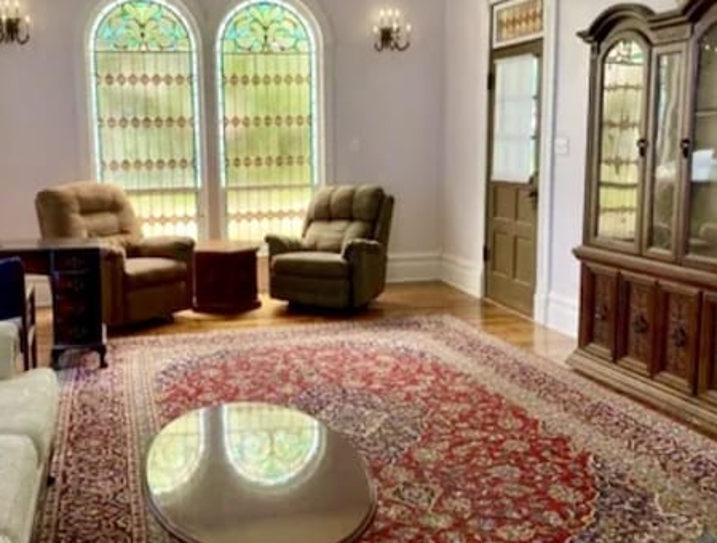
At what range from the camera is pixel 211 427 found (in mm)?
2547

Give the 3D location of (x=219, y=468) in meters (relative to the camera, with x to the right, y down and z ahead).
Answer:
(-0.40, 0.57, 2.20)

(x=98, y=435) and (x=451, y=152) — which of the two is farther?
(x=451, y=152)

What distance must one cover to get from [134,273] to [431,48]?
350 cm

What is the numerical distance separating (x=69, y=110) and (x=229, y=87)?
1.36m

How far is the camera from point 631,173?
421 cm

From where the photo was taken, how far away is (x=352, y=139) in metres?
6.85

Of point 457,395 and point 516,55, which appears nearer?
point 457,395

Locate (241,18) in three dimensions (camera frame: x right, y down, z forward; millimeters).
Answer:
(-1016, -2209, 6463)

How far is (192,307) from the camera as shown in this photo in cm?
584

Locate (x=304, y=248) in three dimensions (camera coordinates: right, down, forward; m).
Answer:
(-0.45, -0.19, 6.20)

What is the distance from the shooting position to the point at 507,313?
5.95m

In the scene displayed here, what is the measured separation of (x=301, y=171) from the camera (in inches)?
270

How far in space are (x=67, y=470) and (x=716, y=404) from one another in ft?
9.53

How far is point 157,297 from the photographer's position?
540 centimetres

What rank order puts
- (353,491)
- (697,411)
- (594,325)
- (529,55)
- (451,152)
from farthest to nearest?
(451,152), (529,55), (594,325), (697,411), (353,491)

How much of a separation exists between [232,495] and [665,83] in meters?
3.08

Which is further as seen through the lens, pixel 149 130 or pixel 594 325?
pixel 149 130

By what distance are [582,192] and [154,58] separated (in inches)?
144

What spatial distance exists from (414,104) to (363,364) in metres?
3.23

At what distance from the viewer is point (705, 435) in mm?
3601

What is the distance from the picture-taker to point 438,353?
483cm

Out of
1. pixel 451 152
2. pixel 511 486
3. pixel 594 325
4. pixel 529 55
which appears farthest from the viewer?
pixel 451 152
